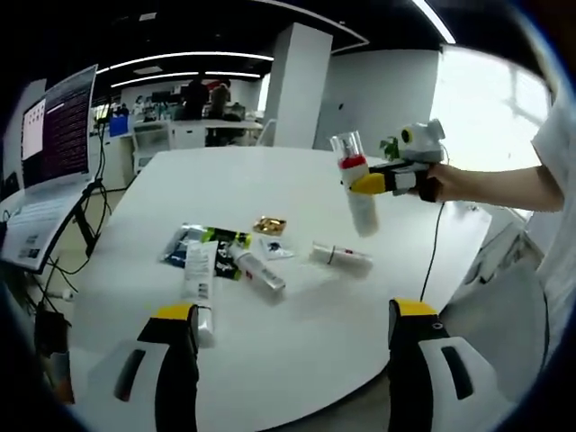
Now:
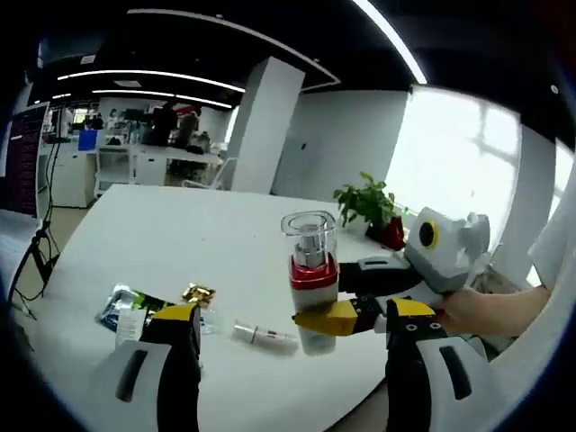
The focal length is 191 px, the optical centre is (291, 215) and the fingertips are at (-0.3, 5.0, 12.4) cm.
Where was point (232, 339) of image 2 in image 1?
[310, 262]
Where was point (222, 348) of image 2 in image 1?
[301, 270]
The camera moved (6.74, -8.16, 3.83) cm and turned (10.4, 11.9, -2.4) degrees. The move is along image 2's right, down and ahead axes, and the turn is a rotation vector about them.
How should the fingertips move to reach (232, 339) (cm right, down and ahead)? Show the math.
Match in image 1: (310, 262)
Lens distortion: too large to triangulate
Depth by eye ≈ 28.4 cm
Right of the camera ≈ -10.8 cm
Down from the camera ≈ 22.7 cm
From the fingertips = (right, down, depth) − fingertips = (-10.8, 22.7, 28.4) − (-0.3, 5.0, 12.4) = (-10.5, 17.7, 16.0) cm
Would closing now pinch that exact spot? no
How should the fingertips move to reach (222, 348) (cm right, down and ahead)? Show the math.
Match in image 1: (301, 270)
Lens distortion: too large to triangulate
Depth by eye ≈ 25.8 cm
Right of the camera ≈ -12.1 cm
Down from the camera ≈ 23.2 cm
From the fingertips = (right, down, depth) − fingertips = (-12.1, 23.2, 25.8) − (-0.3, 5.0, 12.4) = (-11.8, 18.2, 13.4) cm
Would closing now pinch that exact spot? no
